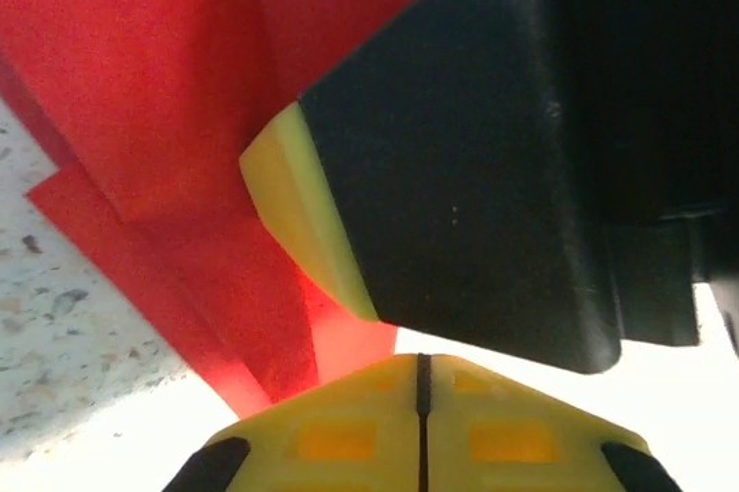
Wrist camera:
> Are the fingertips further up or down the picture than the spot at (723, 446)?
up
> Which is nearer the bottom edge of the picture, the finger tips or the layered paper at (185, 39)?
the finger tips
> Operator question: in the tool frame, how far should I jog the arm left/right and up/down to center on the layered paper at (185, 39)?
left 1.7 inches, up 2.1 inches
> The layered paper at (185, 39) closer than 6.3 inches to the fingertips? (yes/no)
yes
